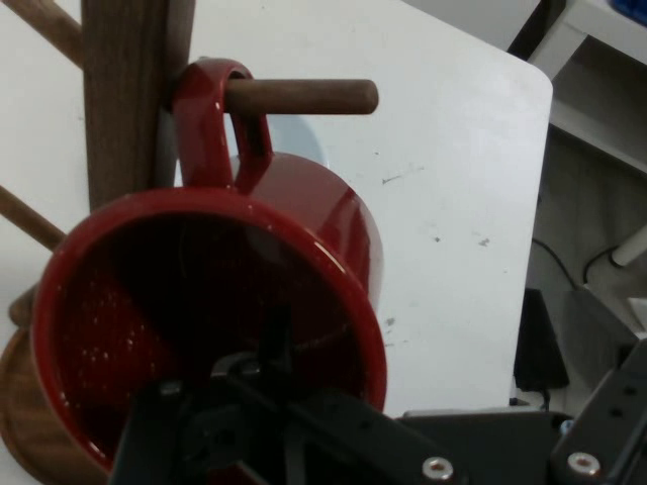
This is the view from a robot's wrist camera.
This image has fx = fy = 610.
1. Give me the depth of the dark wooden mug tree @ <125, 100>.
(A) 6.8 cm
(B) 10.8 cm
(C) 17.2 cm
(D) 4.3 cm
(C) 17.2 cm
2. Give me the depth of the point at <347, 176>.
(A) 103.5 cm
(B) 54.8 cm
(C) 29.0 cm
(B) 54.8 cm
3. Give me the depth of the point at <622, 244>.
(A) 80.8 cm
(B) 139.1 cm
(B) 139.1 cm
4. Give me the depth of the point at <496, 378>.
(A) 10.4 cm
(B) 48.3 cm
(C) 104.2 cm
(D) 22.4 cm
(B) 48.3 cm
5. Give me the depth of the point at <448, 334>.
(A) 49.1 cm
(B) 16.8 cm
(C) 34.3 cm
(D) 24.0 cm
(A) 49.1 cm
